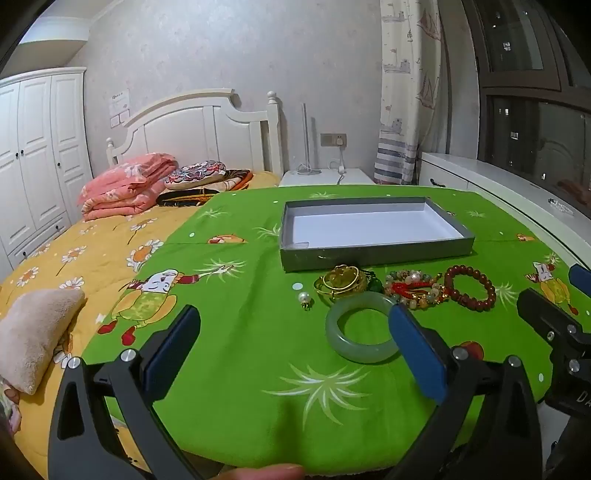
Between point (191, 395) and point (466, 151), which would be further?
point (466, 151)

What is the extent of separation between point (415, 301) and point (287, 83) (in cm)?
150.8

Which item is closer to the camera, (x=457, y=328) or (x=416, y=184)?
(x=457, y=328)

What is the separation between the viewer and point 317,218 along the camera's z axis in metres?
0.414

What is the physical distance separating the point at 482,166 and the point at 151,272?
1.156 meters

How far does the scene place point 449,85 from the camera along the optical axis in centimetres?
73.0

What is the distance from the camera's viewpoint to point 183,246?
1.194 feet

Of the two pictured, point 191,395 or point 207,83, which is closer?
point 191,395

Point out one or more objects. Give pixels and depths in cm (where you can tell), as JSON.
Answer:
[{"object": "green cloth", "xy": [235, 387], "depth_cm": 15.6}, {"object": "beige towel", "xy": [33, 340]}, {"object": "pearl", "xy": [305, 297], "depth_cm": 23.5}, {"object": "pink quilt", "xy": [126, 185], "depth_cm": 105.8}, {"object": "yellow floral cover", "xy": [84, 255]}, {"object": "pale jade bangle", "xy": [359, 348]}]

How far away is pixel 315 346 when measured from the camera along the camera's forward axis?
7.50 inches

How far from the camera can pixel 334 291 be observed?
224 millimetres

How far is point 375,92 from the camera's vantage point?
3.966 ft

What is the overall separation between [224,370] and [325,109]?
1.525 meters

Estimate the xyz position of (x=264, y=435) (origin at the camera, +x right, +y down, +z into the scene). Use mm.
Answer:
(-22, 139, 120)

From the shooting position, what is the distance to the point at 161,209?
1107 millimetres

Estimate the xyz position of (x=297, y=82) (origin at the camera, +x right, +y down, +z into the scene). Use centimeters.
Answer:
(1.9, -104.6, 121.9)

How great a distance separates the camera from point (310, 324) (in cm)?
21.4

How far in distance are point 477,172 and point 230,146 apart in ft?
4.686
